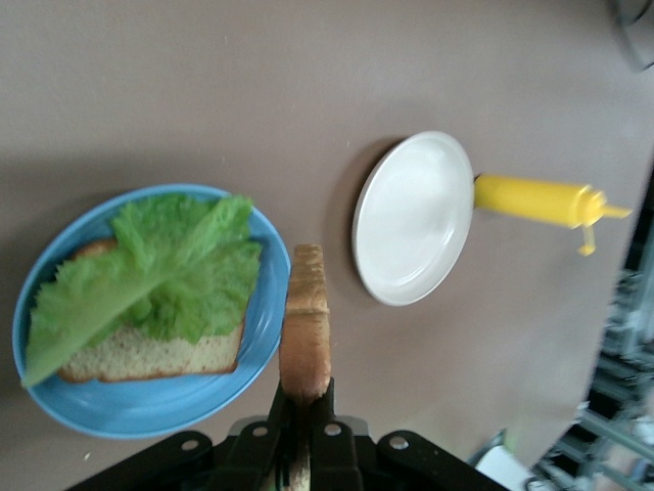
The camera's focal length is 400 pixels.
Input: Ignoring the half of the frame that the part of the blue plate @ (153,408) is missing from, which half remains to look at, left or right?
A: left B: right
Output: A
Input: Cutting the print down the middle and keeping only the left piece, would you still have most of the sandwich @ (146,304)?
A: yes B: no
Output: A
